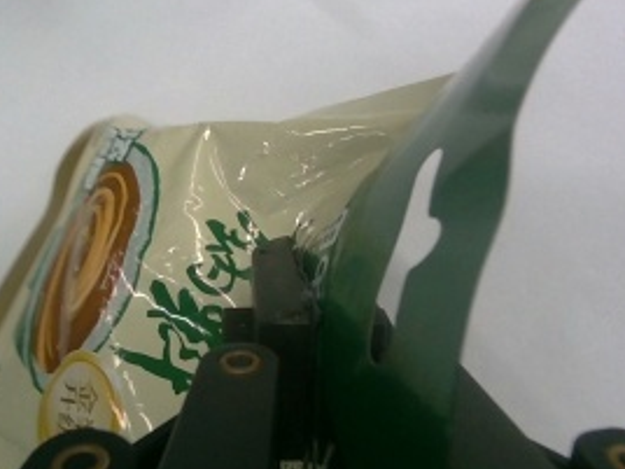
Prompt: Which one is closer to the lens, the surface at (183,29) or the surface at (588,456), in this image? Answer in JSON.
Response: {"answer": "surface at (588,456)"}

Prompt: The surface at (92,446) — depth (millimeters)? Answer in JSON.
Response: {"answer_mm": 57}

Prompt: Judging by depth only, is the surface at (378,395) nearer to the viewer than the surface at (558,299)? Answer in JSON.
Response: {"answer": true}

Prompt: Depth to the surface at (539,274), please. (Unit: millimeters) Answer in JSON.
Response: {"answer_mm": 161}

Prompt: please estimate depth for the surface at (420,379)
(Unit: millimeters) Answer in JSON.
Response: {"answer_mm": 72}

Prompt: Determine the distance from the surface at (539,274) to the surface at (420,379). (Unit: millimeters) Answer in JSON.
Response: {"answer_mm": 103}

